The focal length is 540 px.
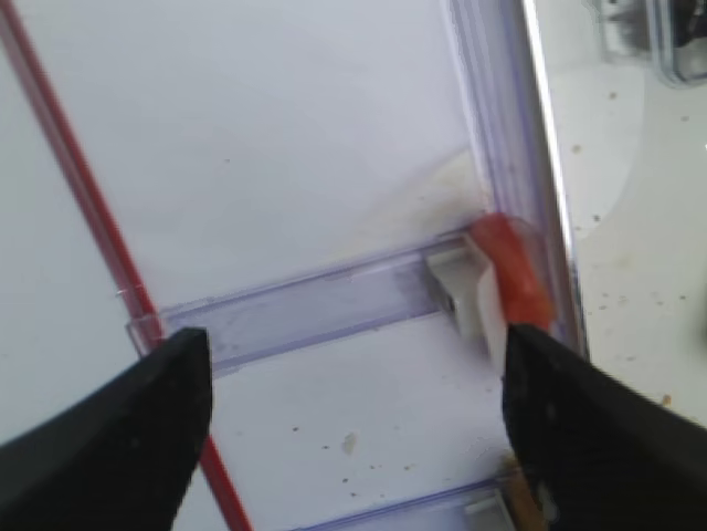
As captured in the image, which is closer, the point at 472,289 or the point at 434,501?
the point at 472,289

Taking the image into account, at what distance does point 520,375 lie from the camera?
0.110 m

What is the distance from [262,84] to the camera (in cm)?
21.4

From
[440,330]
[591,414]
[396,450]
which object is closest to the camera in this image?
[591,414]

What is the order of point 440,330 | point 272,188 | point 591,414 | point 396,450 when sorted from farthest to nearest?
point 396,450 → point 440,330 → point 272,188 → point 591,414

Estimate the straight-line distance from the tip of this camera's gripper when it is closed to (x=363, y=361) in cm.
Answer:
14.1

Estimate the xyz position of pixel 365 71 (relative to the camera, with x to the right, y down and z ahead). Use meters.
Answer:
(0.004, -0.067, 0.215)

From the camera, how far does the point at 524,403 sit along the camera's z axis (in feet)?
0.355

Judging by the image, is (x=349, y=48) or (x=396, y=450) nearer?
(x=349, y=48)

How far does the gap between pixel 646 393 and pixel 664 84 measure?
150 millimetres

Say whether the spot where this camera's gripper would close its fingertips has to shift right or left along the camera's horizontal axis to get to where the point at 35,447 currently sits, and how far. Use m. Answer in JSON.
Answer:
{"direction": "left", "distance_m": 0.043}

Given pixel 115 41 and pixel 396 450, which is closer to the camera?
pixel 115 41

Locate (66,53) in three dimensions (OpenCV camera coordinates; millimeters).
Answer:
(-108, -70, 205)

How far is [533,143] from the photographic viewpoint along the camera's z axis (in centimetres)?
22.9

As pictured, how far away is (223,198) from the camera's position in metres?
0.228

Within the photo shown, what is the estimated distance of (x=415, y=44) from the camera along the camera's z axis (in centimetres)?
21.3

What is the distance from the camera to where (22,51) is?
0.670ft

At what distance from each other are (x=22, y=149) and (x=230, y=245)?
0.088m

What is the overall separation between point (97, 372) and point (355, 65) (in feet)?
0.587

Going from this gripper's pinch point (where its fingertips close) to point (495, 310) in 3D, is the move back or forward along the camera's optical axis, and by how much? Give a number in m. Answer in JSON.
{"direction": "forward", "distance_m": 0.077}

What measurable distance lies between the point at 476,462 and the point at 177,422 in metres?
0.223

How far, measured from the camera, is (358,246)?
0.239m

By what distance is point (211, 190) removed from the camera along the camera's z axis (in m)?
0.227

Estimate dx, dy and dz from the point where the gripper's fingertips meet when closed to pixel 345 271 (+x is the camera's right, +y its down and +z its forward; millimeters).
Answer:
(-5, -14, 122)

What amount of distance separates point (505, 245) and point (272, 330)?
0.381 feet

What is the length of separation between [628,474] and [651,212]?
0.200 m

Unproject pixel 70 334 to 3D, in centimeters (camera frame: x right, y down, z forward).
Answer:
(-12.7, 4.2, 24.4)
